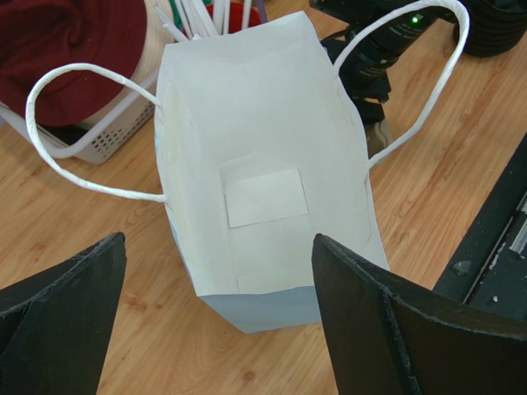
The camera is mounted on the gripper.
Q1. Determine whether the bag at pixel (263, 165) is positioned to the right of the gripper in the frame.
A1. yes

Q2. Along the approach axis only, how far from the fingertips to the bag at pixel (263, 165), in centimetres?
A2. 27.9

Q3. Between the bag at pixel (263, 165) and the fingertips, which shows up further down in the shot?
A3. the fingertips

